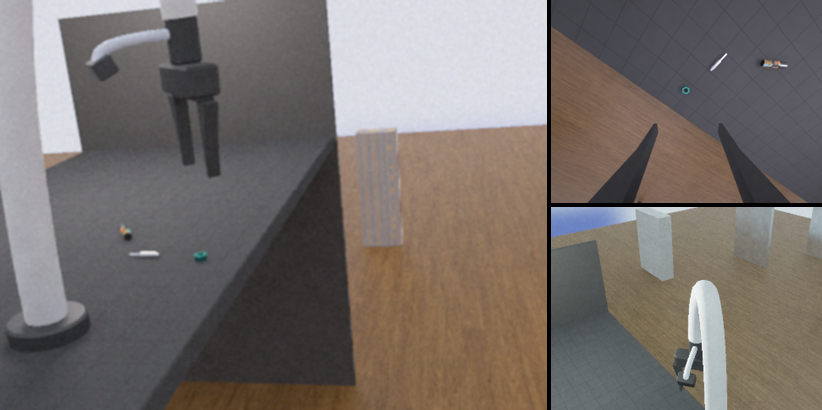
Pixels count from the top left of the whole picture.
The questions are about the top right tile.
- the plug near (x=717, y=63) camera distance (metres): 0.245
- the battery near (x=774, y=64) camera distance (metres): 0.240
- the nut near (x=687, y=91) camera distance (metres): 0.271
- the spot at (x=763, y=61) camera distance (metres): 0.242
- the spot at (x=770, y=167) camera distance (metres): 0.390
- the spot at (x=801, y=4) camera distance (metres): 0.212
